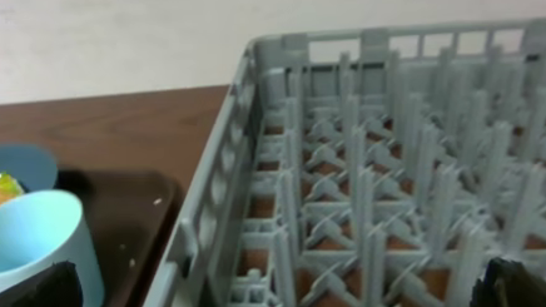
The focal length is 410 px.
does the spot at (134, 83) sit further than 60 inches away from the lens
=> no
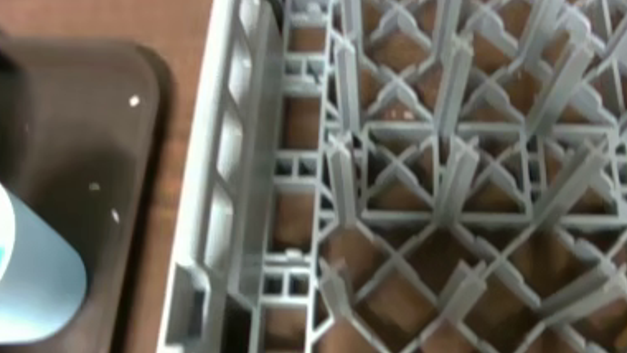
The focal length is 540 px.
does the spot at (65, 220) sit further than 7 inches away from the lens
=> yes
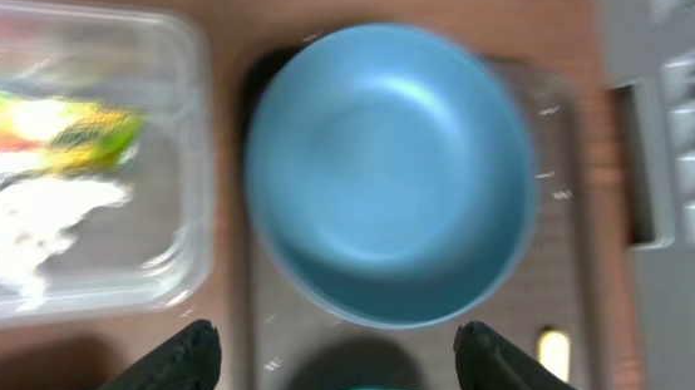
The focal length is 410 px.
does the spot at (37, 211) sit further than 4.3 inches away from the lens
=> yes
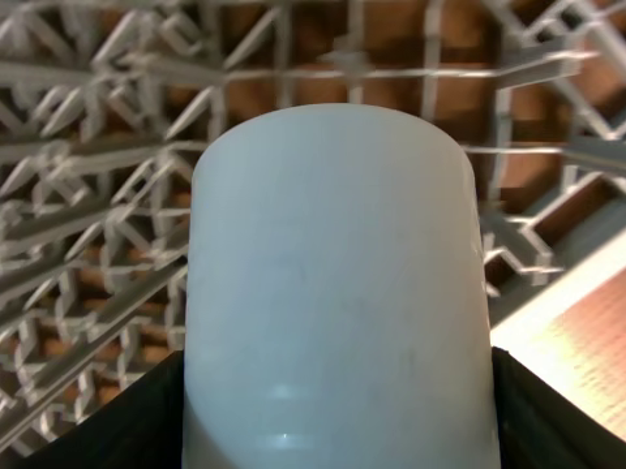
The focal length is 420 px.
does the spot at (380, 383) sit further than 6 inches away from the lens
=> no
